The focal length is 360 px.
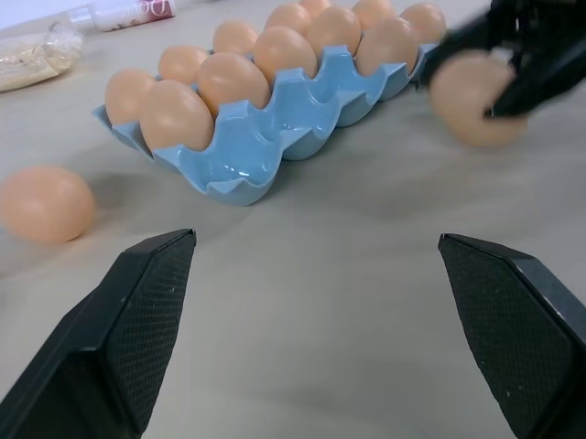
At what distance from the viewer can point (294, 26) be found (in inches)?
10.30

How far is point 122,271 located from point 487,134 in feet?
0.606

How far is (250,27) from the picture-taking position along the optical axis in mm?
252

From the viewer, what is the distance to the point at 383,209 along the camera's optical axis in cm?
17.5

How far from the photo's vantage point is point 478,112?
0.180m

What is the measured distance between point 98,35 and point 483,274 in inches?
23.90

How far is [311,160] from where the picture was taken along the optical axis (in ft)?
0.695

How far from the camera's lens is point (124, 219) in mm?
194

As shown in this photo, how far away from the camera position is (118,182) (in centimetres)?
22.2

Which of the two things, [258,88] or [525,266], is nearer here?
[525,266]

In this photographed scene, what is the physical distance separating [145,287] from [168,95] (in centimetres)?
15.2

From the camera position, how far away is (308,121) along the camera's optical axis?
0.209 metres

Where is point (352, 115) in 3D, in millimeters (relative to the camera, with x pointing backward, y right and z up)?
(-217, 36, 63)

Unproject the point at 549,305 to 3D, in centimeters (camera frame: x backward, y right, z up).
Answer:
(-6.2, 4.5, -1.5)

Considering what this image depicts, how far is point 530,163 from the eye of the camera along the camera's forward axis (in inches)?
7.33

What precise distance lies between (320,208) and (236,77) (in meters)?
0.088

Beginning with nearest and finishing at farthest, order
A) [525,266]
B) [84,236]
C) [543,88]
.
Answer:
[525,266]
[543,88]
[84,236]

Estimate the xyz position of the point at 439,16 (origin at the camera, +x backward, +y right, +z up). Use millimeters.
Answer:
(-279, 115, 160)

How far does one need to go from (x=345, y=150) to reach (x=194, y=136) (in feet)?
0.287

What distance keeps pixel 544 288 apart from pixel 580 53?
12.3 cm

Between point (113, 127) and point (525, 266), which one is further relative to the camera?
point (113, 127)

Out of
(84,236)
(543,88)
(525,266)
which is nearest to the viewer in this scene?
(525,266)

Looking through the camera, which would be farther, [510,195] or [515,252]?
[510,195]
